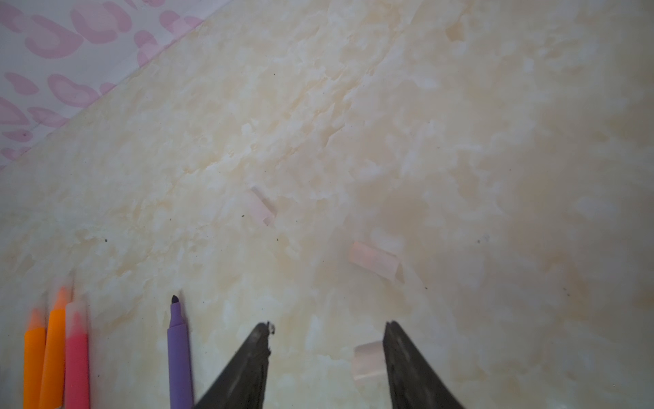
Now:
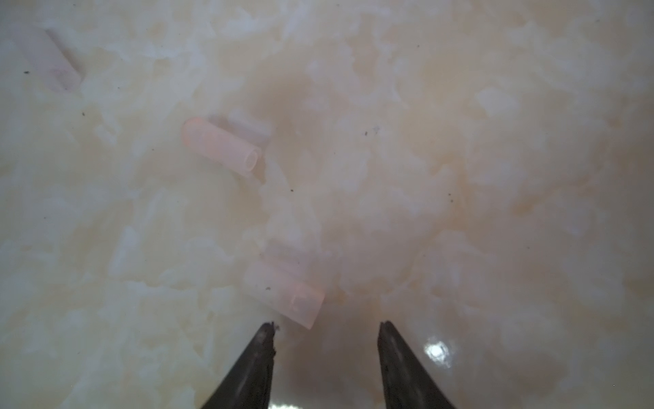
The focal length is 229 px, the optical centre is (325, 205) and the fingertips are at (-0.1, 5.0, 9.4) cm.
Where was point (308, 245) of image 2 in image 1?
[446, 331]
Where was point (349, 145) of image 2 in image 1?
[466, 251]
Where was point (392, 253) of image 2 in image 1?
[521, 339]
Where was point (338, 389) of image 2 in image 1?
out of view
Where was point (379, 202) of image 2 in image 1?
[501, 297]
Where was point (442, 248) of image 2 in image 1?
[567, 336]
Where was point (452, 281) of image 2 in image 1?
[584, 366]
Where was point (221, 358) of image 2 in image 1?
out of view
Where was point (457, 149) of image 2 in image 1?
[564, 250]
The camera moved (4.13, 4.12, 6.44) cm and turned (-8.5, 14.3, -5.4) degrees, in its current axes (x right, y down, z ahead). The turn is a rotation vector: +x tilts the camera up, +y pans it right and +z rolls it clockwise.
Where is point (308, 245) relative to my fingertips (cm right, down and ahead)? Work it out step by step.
Same point in image 1: (446, 331)
Lens distortion: small
Without the rotation = (446, 331) rotated by (8.5, -14.3, 5.4) degrees = (366, 288)
Disparity in x = 366 - 308 = 58 px
Pixels from centre = 366 - 325 = 41 px
Depth = (focal length × move right - pixels from centre × move ahead) / disparity = (229 × 4.13 - 41 × 6.44) / 58 = (945.77 - 264.04) / 58 = 681.73 / 58 = 11.8 cm
Right of the camera = (x - centre x) × depth / focal length = (308 - 325) × 11.8 / 229 = -0.9 cm
Down from the camera = (y - centre y) × depth / focal length = (245 - 205) × 11.8 / 229 = 2.1 cm
Offset = (right, down, depth) - fingertips = (-0.9, 2.1, 11.8) - (-0.1, 5.0, 9.4) = (-0.8, -2.9, 2.4) cm
Would the fingertips close on that exact spot? no
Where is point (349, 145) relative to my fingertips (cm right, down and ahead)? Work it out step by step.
Same point in image 1: (466, 251)
Lens distortion: small, but non-square pixels can throw off triangulation
Depth ≈ 11.9 cm
Right of the camera ≈ 1.3 cm
Down from the camera ≈ -2.9 cm
Offset = (right, down, depth) - fingertips = (1.3, -2.9, 11.9) - (-0.1, 5.0, 9.4) = (1.4, -7.9, 2.5) cm
Would the fingertips close on that exact spot? no
